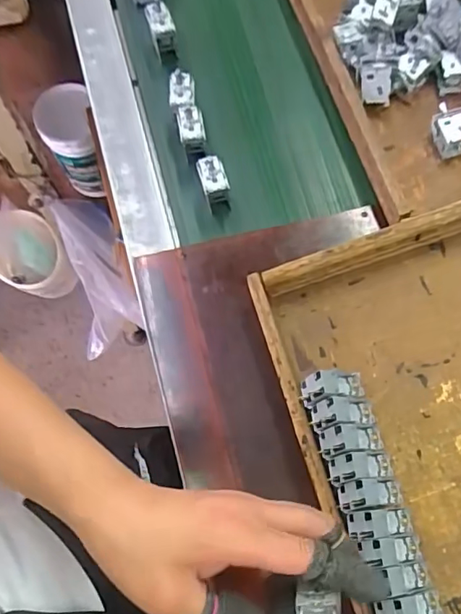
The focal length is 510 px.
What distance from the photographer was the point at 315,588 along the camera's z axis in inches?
9.56

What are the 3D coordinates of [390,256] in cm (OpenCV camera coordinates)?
(15.8, -4.1, 51.1)

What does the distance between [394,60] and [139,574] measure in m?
0.569

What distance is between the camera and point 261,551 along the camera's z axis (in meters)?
0.237

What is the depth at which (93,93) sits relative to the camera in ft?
2.247

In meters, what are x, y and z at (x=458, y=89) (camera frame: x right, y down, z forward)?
(0.248, -0.212, 0.603)

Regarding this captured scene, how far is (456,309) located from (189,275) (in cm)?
26.6

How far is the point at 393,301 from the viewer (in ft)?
1.607

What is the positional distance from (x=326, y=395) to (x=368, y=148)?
28.6 cm

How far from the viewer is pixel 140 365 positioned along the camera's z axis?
134.0cm

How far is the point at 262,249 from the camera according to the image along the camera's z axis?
0.567 meters

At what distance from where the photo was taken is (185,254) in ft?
1.890

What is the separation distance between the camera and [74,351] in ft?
4.488

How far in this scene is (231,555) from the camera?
0.787ft

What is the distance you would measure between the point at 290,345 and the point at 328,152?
580 mm

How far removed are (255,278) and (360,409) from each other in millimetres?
162

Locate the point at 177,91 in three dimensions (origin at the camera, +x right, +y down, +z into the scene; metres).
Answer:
(-0.041, -0.196, 0.629)
